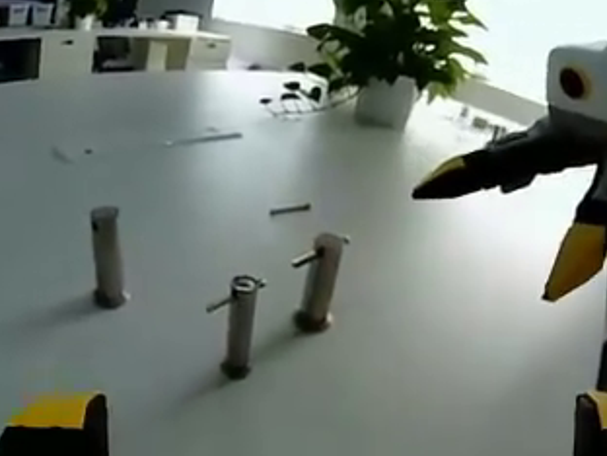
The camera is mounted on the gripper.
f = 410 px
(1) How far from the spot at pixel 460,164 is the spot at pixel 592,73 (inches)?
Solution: 4.9in
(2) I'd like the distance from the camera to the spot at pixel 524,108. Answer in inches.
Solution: 83.6in
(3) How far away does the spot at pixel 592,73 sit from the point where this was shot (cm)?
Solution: 20.1cm
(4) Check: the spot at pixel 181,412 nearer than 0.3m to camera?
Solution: yes
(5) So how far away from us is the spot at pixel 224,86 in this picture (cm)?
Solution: 101.4cm
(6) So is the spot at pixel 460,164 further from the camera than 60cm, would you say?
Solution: no
